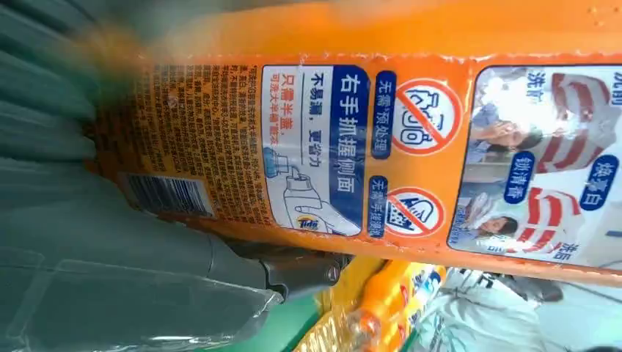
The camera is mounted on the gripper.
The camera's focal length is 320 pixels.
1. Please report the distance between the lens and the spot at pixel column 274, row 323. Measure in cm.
42 cm.
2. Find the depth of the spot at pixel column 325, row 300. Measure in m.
0.49 m.
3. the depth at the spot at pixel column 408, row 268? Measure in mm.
557 mm.
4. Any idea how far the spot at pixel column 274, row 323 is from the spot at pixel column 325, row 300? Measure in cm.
10 cm.
